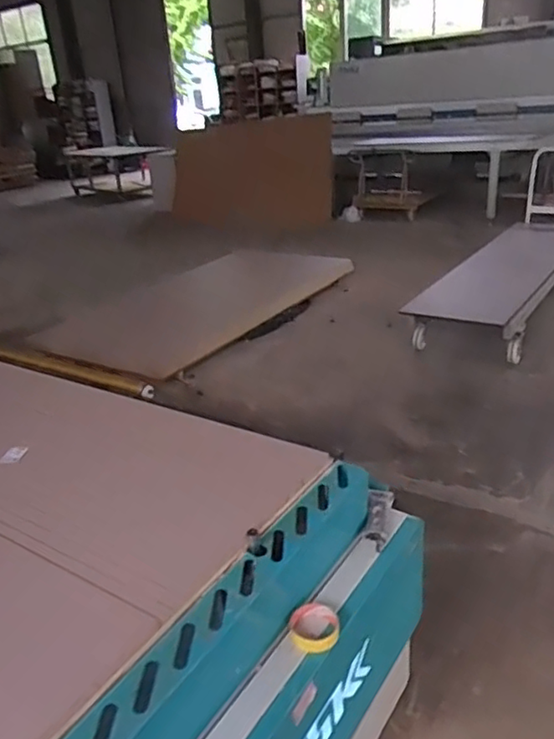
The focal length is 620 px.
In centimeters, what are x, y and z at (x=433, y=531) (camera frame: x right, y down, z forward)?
(60.6, 63.7, 237.9)

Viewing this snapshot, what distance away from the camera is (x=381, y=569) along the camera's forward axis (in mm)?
1192

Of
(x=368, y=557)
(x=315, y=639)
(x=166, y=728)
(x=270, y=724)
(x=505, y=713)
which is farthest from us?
(x=505, y=713)

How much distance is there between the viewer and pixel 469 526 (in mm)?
2349

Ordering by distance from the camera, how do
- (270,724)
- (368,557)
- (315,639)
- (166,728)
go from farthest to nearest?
(368,557) → (315,639) → (270,724) → (166,728)

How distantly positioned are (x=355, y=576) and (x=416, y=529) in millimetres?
198

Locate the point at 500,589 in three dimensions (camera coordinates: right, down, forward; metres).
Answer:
(0.823, 0.816, 2.245)

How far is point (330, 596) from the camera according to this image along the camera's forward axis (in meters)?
1.120

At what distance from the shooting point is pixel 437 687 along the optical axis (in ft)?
5.637

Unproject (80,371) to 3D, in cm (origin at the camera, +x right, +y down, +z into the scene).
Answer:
(-59.3, 1.3, 186.2)

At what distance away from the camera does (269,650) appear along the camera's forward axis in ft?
3.319

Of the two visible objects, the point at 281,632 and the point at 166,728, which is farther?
the point at 281,632

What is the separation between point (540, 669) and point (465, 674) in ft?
0.763

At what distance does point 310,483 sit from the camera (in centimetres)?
118.5

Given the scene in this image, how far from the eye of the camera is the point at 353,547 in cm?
122.4

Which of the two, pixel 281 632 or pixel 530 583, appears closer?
pixel 281 632

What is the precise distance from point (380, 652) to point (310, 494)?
1.172ft

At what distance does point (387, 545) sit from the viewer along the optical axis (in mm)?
1226

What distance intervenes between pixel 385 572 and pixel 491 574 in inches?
50.30

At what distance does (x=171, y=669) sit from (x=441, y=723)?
1.159 m

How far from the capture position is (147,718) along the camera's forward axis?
773 mm

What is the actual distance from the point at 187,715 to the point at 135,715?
4.29 inches

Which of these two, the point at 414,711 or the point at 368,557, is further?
the point at 414,711
